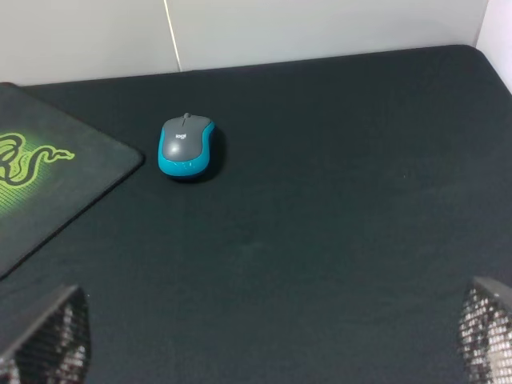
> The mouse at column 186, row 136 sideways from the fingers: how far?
Best guess: 6.4 cm to the left.
